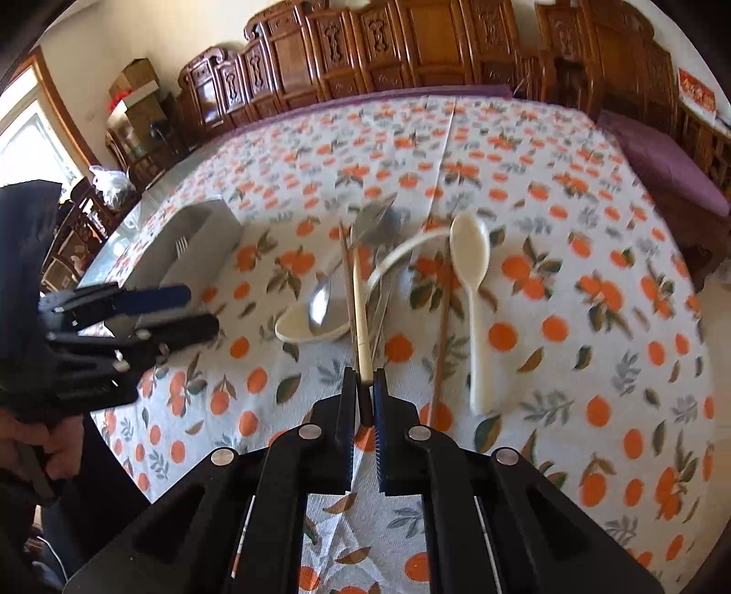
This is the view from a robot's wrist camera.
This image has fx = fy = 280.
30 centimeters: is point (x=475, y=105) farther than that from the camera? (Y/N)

Y

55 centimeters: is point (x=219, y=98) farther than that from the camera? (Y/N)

Y

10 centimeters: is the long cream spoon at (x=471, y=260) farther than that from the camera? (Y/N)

Y

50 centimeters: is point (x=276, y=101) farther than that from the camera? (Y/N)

Y

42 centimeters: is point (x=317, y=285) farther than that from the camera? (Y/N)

N

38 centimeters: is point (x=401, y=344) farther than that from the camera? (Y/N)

N

